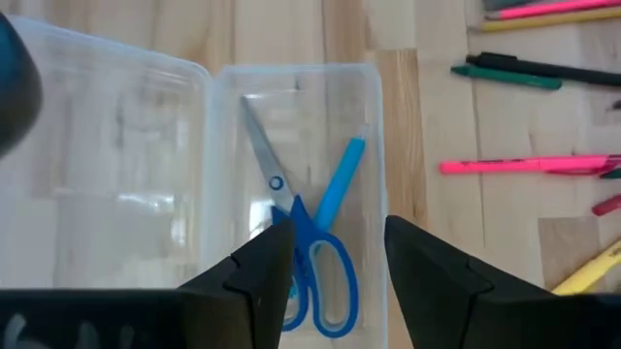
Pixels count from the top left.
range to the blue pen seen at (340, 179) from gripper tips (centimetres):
13.7
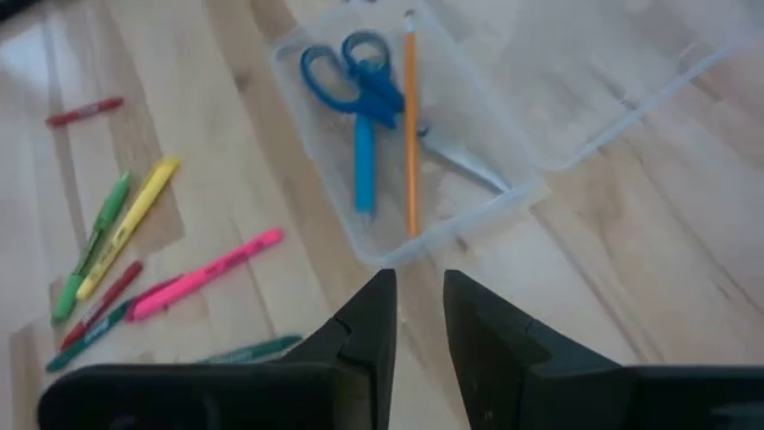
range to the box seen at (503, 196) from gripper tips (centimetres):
18.4
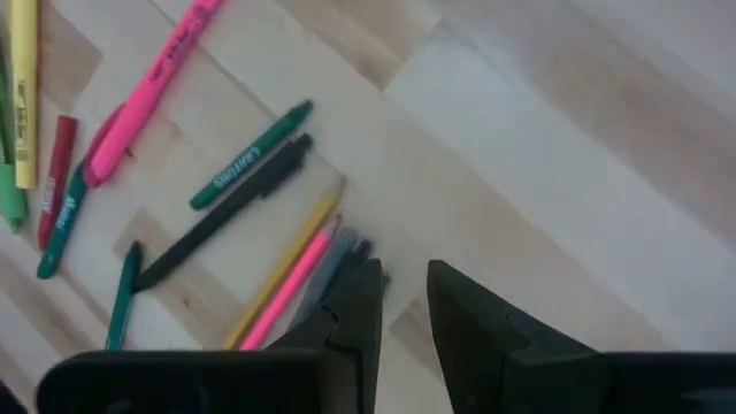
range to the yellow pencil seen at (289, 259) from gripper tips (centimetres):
10.4
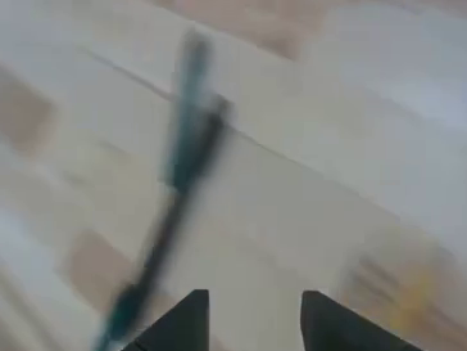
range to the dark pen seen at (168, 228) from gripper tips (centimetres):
13.4
